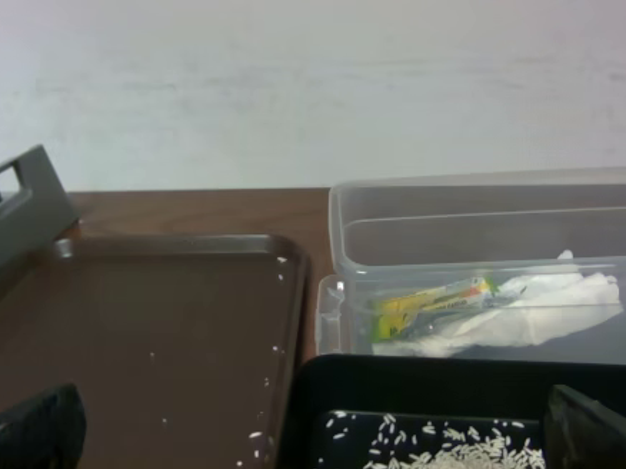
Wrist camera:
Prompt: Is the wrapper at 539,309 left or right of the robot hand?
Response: right

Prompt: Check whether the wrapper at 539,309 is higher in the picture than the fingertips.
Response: yes

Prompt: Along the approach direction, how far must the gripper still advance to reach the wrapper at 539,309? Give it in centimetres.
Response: 20.9 centimetres

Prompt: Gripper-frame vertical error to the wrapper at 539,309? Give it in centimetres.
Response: 9.8 centimetres down

